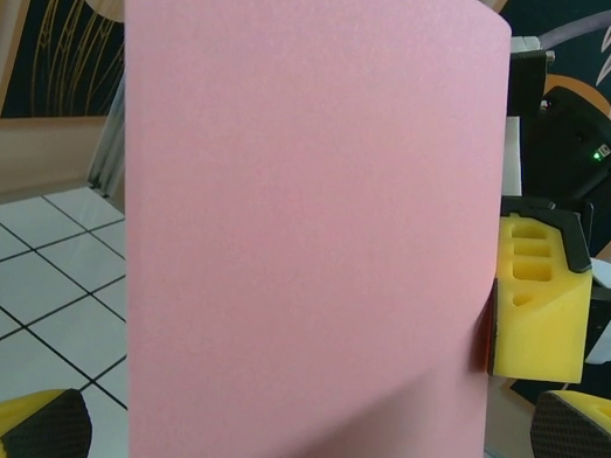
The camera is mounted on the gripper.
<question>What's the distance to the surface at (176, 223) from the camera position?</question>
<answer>~65 millimetres.</answer>
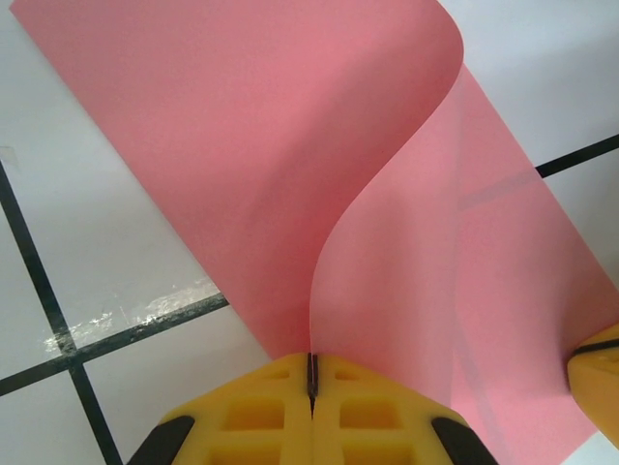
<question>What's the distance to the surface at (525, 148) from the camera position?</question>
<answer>~114 millimetres.</answer>
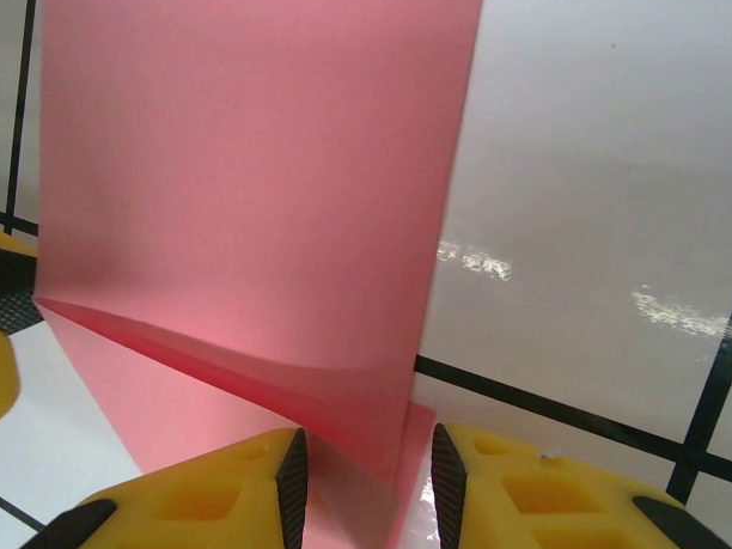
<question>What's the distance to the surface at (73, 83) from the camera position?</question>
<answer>~139 millimetres.</answer>
